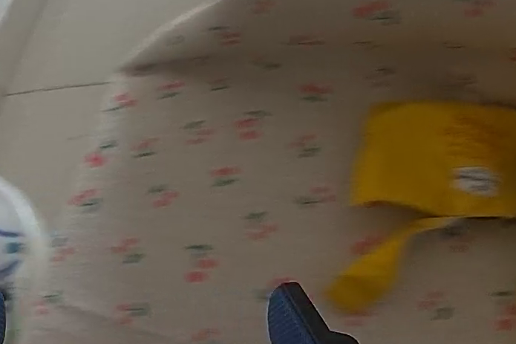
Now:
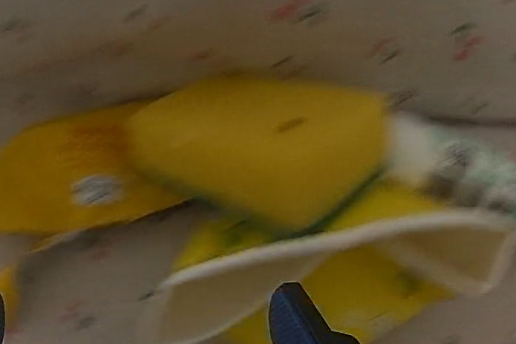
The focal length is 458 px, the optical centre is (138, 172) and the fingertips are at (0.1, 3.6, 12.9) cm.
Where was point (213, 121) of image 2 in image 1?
out of view
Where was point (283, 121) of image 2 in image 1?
out of view
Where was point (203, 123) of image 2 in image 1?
out of view
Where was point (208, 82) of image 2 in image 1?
out of view
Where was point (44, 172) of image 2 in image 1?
[426, 151]
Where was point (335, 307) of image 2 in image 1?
out of view
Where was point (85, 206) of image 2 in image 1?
[468, 194]
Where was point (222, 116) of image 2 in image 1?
out of view
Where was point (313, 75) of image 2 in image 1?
out of view
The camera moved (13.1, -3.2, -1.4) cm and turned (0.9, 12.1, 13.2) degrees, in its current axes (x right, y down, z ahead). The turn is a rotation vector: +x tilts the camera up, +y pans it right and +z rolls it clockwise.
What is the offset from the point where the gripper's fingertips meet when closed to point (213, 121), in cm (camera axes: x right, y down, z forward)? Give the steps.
Match in image 1: out of view, so can't triangulate
Depth ~ 15.2 cm
Right of the camera = (x - centre x) * depth / focal length = (213 - 138) * 15.2 / 458 = 2.5 cm
Down from the camera = (y - centre y) * depth / focal length = (121 - 172) * 15.2 / 458 = -1.7 cm
Offset = (right, down, depth) - fingertips = (2.5, -1.7, 15.2) - (0.1, 3.6, 12.9) = (2.4, -5.3, 2.3) cm
Between the fingers? no
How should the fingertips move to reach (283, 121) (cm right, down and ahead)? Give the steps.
Match in image 1: out of view, so can't triangulate
Depth ~ 13.6 cm
Right of the camera ~ 4.5 cm
Down from the camera ~ -1.6 cm
Offset = (right, down, depth) - fingertips = (4.5, -1.6, 13.6) - (0.1, 3.6, 12.9) = (4.4, -5.2, 0.7) cm
Between the fingers? no
